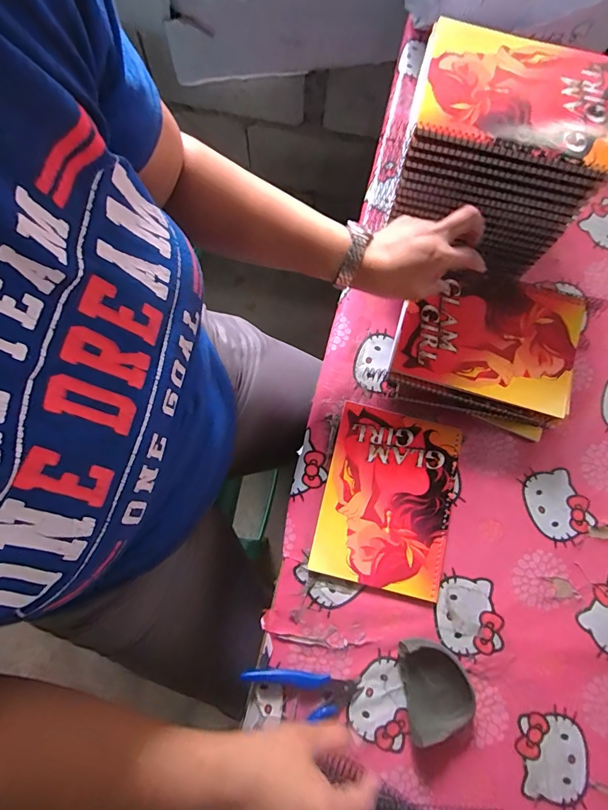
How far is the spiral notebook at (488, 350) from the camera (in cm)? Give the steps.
Endpoints: (396, 330), (574, 366)
Actual size ≈ 21.1 cm
Apparent size = sqrt((574 - 396)^2 + (366 - 330)^2) = 182 px
Focal length ≈ 400 px
Distance = focal length * actual size / apparent size = 400 * 21.1 / 182 = 46.4 cm
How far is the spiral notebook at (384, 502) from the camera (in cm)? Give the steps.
Endpoints: (410, 417), (370, 587)
Actual size ≈ 20.3 cm
Apparent size = sqrt((410 - 370)^2 + (587 - 417)^2) = 175 px
Distance = focal length * actual size / apparent size = 400 * 20.3 / 175 = 46.4 cm
